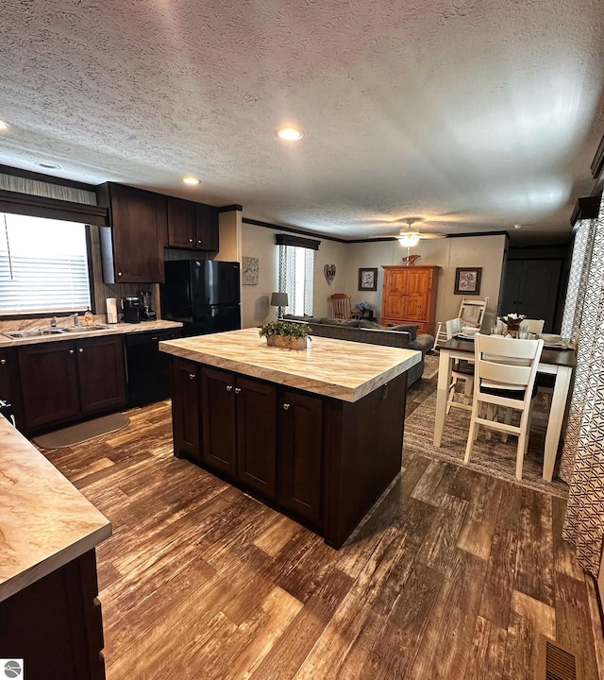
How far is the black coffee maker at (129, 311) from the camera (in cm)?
407.4
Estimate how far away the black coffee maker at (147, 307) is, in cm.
434.4
